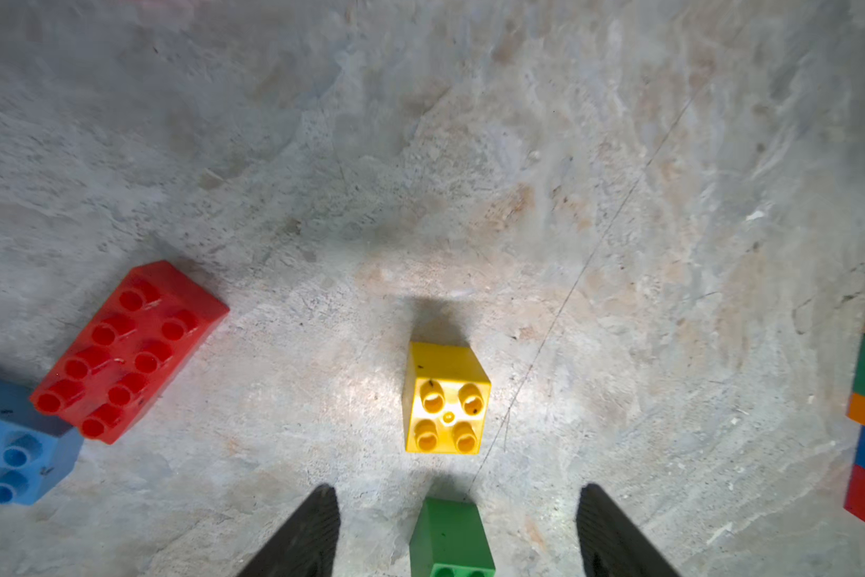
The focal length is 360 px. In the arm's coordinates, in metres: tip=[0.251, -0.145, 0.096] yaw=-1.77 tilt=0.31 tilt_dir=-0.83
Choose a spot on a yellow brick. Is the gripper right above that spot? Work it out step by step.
Yellow brick: at (447, 385)
Where the gripper would land: (434, 405)
Offset right in the image ~ 0.006 m
Offset up in the image ~ 0.005 m
Image right, in the arm's axes = (cos(yaw), sin(yaw)) = (cos(-1.77), sin(-1.77)) = (-0.198, -0.980)
Image up, in the arm's axes = (-sin(yaw), cos(yaw)) = (0.980, -0.198)
Move = offset right * image right + offset up * image up = 0.006 * (-0.198, -0.980) + 0.005 * (0.980, -0.198) = (0.004, -0.007) m
New position = tip + move = (0.251, -0.145) + (0.004, -0.007) = (0.255, -0.152) m
Length of the move = sqrt(0.004**2 + (-0.007)**2) = 0.008 m
Lined up (within 0.02 m)? 0.008 < 0.02, so yes
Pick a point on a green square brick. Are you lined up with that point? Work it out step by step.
Green square brick: at (450, 554)
Where the gripper would land: (434, 405)
Offset right in the image ~ 0.007 m
Offset up in the image ~ -0.081 m
Image right, in the arm's axes = (cos(yaw), sin(yaw)) = (cos(-1.77), sin(-1.77)) = (-0.198, -0.980)
Image up, in the arm's axes = (-sin(yaw), cos(yaw)) = (0.980, -0.198)
Move = offset right * image right + offset up * image up = 0.007 * (-0.198, -0.980) + (-0.081) * (0.980, -0.198) = (-0.081, 0.009) m
New position = tip + move = (0.251, -0.145) + (-0.081, 0.009) = (0.170, -0.136) m
Length of the move = sqrt((-0.081)**2 + 0.009**2) = 0.081 m
Lined up (within 0.02 m)? 0.081 >= 0.02, so no
